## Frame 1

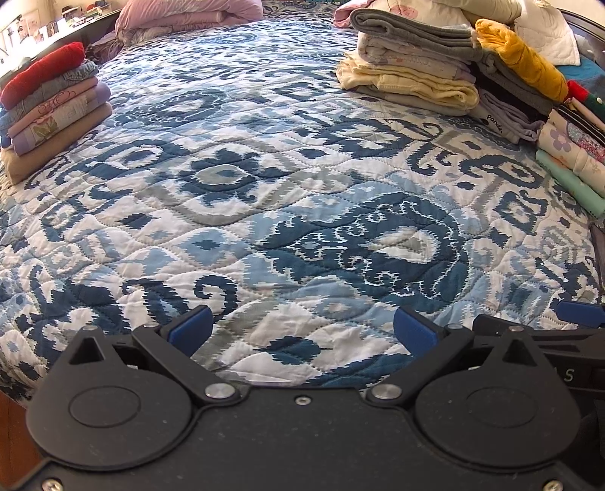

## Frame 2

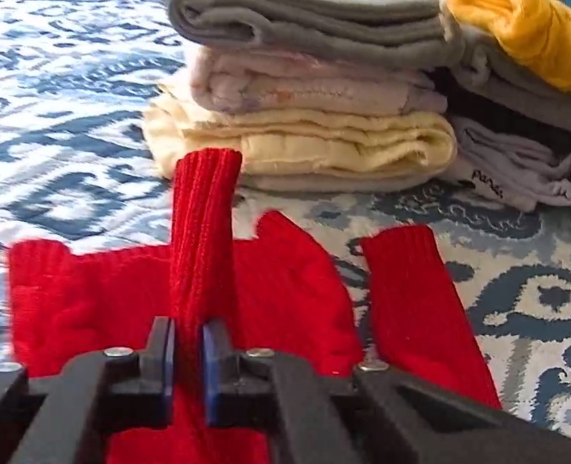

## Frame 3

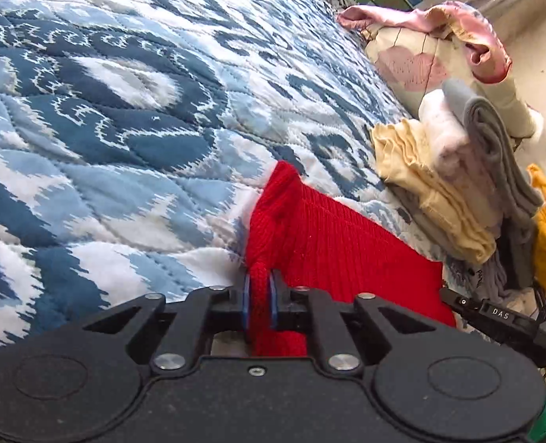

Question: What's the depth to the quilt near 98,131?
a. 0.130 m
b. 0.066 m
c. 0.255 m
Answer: a. 0.130 m

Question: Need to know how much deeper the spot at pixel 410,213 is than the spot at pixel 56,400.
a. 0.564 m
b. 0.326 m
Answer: b. 0.326 m

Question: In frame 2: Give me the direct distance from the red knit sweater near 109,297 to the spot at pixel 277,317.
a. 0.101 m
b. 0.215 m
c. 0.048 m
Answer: a. 0.101 m

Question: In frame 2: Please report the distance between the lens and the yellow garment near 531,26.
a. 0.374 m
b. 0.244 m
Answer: a. 0.374 m

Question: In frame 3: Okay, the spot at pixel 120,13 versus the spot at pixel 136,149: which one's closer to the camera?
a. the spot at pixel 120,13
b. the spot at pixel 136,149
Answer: b. the spot at pixel 136,149

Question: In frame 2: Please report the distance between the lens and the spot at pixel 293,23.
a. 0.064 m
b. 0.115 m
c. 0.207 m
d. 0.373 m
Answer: d. 0.373 m

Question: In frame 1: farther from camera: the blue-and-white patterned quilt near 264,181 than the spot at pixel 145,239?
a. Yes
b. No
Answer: a. Yes

